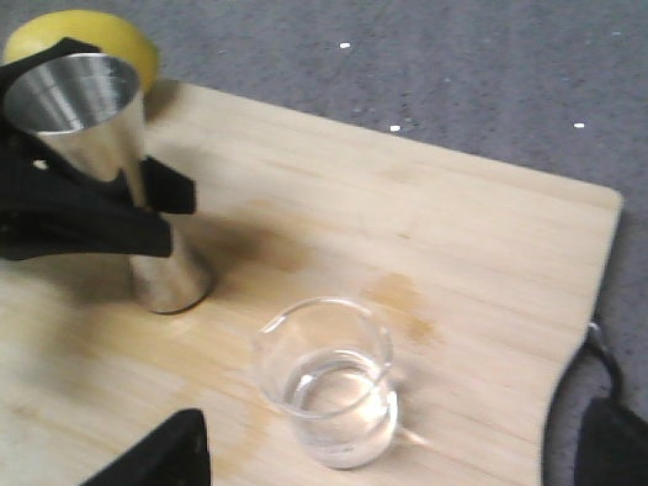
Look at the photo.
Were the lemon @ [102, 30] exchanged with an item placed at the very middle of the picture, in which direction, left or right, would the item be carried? Left.
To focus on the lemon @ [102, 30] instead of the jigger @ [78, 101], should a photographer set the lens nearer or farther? Farther.
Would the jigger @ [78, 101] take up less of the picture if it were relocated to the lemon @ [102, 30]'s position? Yes.
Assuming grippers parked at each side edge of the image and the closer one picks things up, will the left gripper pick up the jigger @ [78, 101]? Yes.
